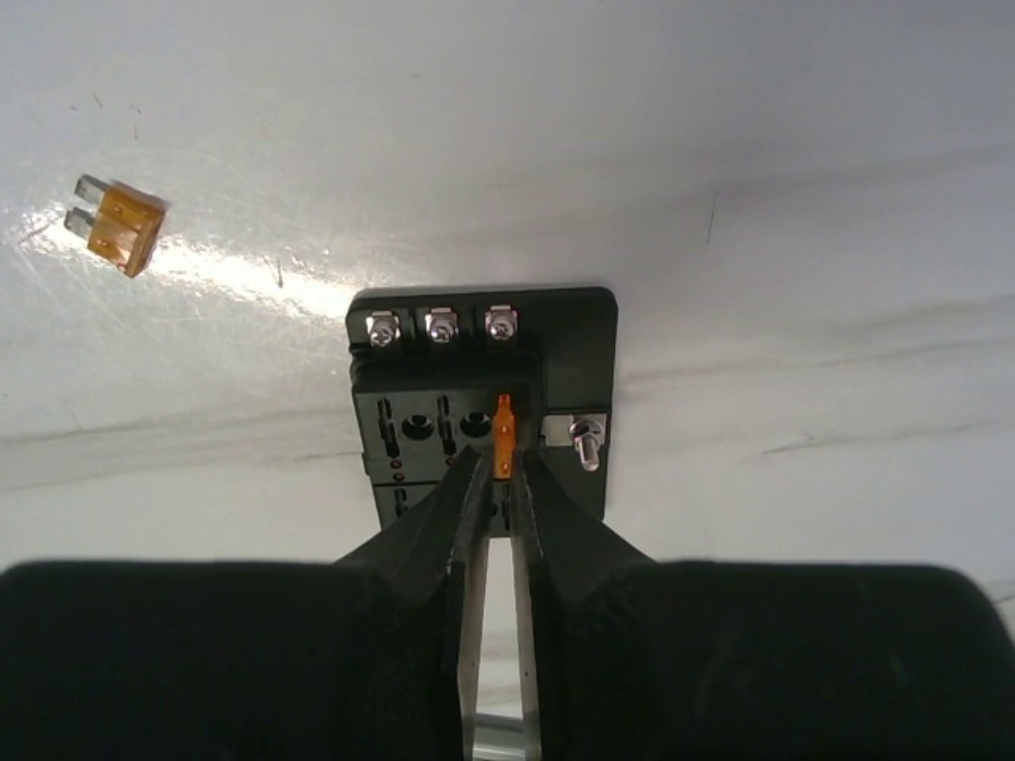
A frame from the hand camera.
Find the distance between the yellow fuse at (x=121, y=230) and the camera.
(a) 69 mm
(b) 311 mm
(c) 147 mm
(c)

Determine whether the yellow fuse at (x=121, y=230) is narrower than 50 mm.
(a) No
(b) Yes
(b)

